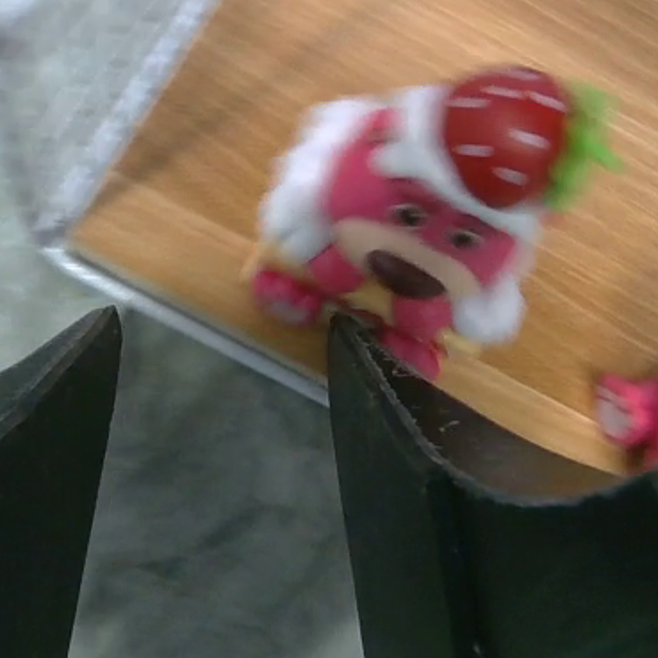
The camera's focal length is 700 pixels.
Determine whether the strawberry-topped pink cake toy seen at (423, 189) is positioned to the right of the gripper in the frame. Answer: yes
